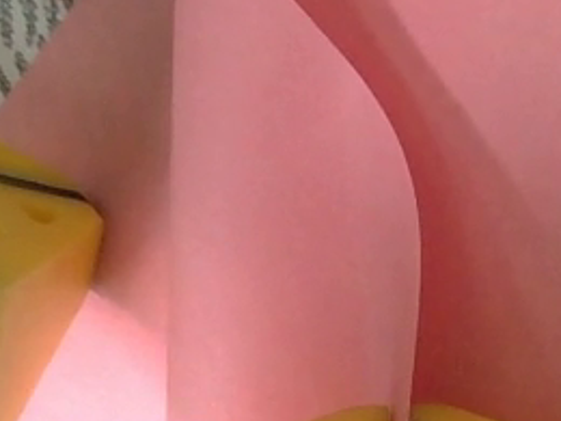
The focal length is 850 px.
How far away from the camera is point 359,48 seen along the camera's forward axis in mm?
95

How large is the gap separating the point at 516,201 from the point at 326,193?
0.02 meters

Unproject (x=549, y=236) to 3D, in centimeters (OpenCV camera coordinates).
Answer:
(2.8, 0.3, 8.6)

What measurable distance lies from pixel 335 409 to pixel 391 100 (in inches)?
1.50

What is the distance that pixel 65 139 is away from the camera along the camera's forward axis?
128mm

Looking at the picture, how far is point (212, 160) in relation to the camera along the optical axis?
108 mm

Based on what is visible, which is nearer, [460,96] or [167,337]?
[460,96]

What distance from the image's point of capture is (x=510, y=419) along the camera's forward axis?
92mm

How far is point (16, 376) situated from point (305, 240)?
3.7 cm

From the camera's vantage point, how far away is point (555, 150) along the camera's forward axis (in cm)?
8.4

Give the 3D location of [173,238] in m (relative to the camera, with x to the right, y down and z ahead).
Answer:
(-0.014, 0.003, 0.115)

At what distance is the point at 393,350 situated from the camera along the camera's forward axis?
0.324 ft

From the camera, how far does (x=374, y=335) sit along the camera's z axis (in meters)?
0.10

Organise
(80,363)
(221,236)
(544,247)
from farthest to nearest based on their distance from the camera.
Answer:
(80,363)
(221,236)
(544,247)

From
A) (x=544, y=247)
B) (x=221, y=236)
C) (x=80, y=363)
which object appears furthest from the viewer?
(x=80, y=363)

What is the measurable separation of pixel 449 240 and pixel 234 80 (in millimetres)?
33

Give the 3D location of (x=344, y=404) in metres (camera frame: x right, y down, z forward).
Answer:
(0.008, 0.023, 0.104)

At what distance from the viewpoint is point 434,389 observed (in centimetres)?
9.7

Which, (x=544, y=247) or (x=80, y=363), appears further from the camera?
(x=80, y=363)

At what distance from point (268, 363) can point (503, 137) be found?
1.66 inches

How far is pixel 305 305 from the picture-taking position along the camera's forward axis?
104mm

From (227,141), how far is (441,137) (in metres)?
0.03
